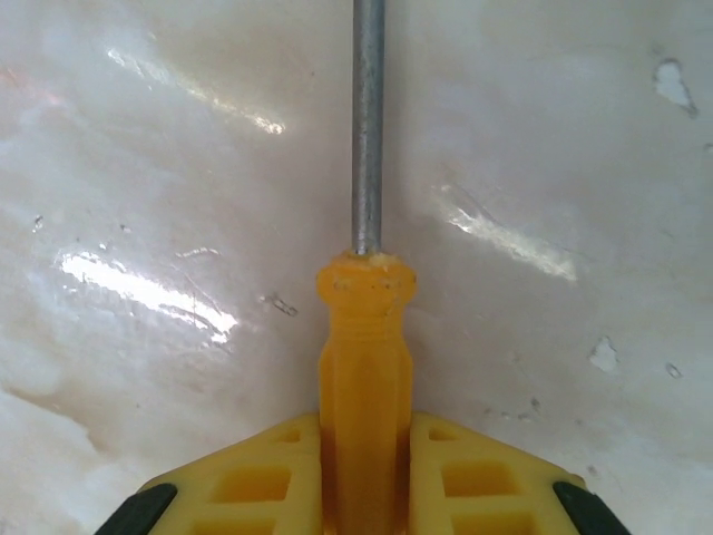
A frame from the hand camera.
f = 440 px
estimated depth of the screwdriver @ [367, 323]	74 mm.
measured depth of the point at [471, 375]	93 mm.
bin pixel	No bin in view.
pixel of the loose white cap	No loose white cap in this image.
